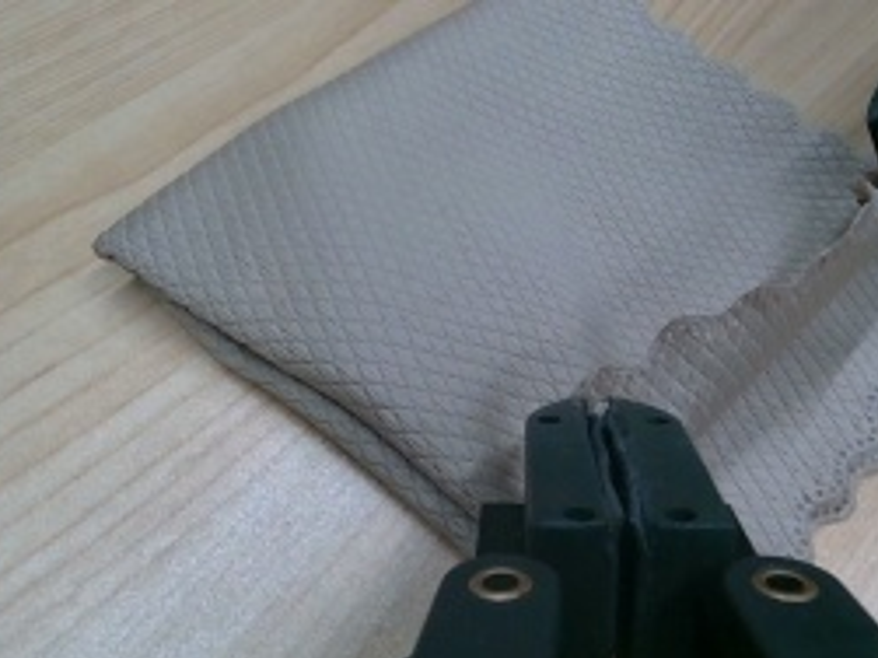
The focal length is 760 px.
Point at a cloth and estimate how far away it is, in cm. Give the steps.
Location: (540, 218)
Edge pixels: (276, 116), (875, 464)
Apparent size = √((875 − 276)² + (464 − 116)²) = 693 px
Physical size ≈ 12.0 cm
Depth = focal length × physical size / apparent size = 760 × 12.0 / 693 = 13.2 cm
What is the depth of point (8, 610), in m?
0.105
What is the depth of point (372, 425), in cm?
10.7
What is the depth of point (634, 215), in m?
0.147
